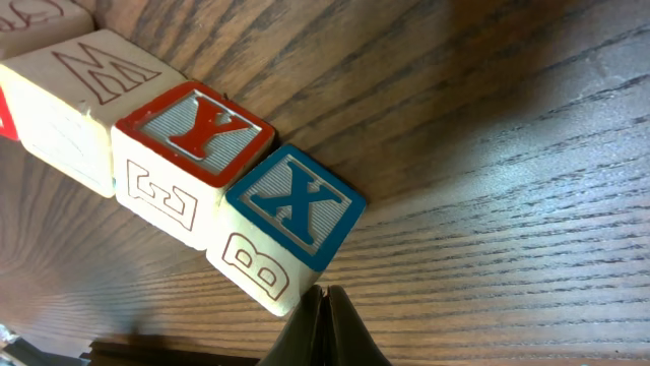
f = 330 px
[INFO] the block @ (289,211) camera distance: 8.6 centimeters.
[INFO] the block @ (289,211) span across: 3.1 centimeters.
